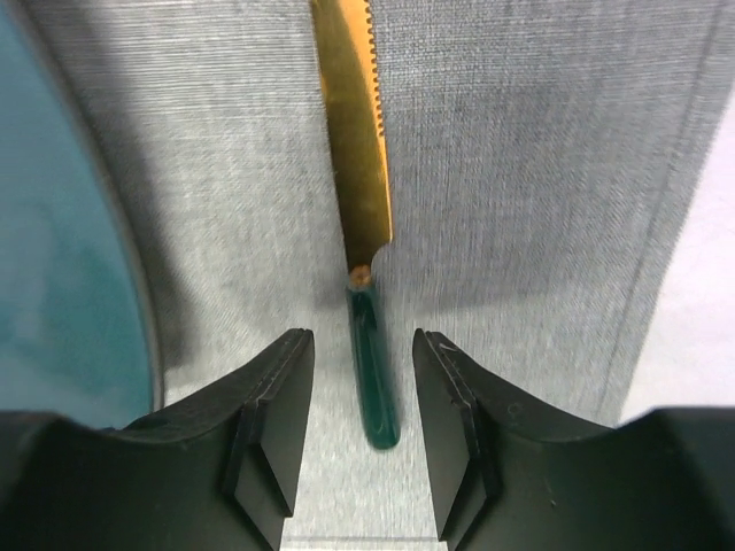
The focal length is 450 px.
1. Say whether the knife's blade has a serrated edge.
Yes, the blade has small teeth along one edge.
2. Has the spot at (245, 386) got more than 48 mm of space between it and the camera?
yes
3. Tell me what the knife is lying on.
The knife is lying on a grey woven placemat.
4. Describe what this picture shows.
A gripper with two black fingers is over a gold-bladed knife with a dark green handle, which lies on a grey woven placemat beside a teal plate.
5. camera distance: the placemat located at (540, 172) less than the knife located at (373, 369)?
yes
6. is the spot at (284, 431) behind the spot at (326, 476) depth-wise
no
